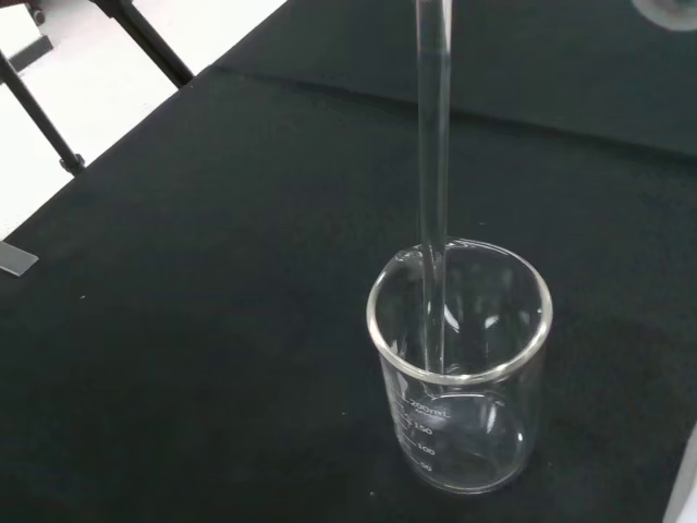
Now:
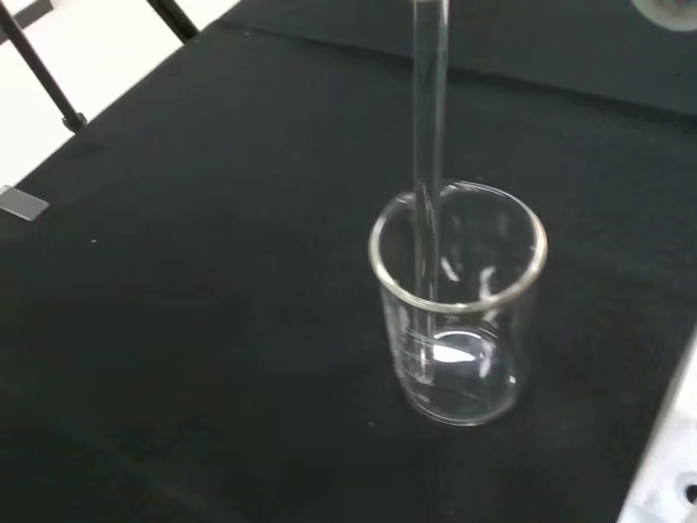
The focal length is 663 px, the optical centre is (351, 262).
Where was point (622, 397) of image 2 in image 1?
[637, 461]
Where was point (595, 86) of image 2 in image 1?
[595, 128]
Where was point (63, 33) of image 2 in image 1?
[64, 72]
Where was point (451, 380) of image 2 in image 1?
[454, 449]
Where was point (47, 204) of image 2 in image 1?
[36, 258]
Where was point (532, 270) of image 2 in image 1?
[538, 334]
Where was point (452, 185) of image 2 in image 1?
[453, 243]
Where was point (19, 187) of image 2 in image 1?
[7, 241]
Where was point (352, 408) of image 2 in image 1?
[351, 475]
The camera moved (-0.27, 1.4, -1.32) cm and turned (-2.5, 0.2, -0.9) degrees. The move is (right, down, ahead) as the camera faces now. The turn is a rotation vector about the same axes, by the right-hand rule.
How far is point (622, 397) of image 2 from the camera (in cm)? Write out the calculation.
In image 1: (637, 461)
Lens distortion: small
Corrected for the turn = (637, 461) rotated by (2.5, -0.2, 0.9) degrees = (628, 434)
Disparity in y = 434 - 397 = 37 px
Pixels from centre = 434 - 262 = 172 px
Depth = (focal length * move down - pixels from centre * move ahead) / disparity = (663 * 1.4 - 172 * (-1.32)) / 37 = (928.2 - (-227.04)) / 37 = 1155.24 / 37 = 31.2 cm
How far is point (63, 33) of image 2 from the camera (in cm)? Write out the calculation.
In image 1: (64, 72)
Lens distortion: small
Corrected for the turn = (64, 72) rotated by (2.5, -0.2, 0.9) degrees = (61, 35)
Disparity in x = 61 - 63 = -2 px, too small to triangulate
Depth ≈ 210.8 cm
